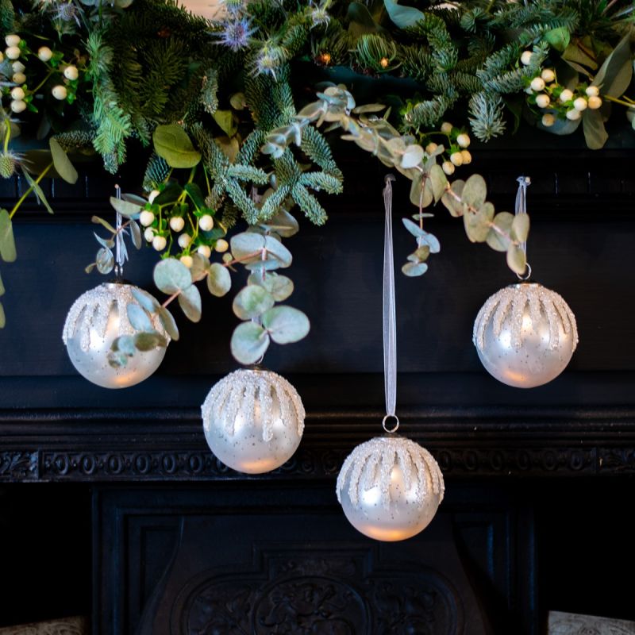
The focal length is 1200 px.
what depth is the berry cluster at pixel 559,96 at
=> 87.1 centimetres
what depth is pixel 439,281 at
=> 99.3 centimetres
what depth is the ribbon loop at pixel 388,308 at
=> 94.9 centimetres
what depth is the hanging ornament at pixel 390,461 at
=> 88.4 centimetres
what depth is the beaded bauble at pixel 525,335 at
=> 89.8 centimetres
what depth is pixel 442,524 at
=> 109.9 centimetres
Find the distance between pixel 353,301 and the camera.
=> 99.0 centimetres
How far does the beaded bauble at pixel 525,335 sit from the ribbon loop at pixel 388,308?
=> 11.4 centimetres
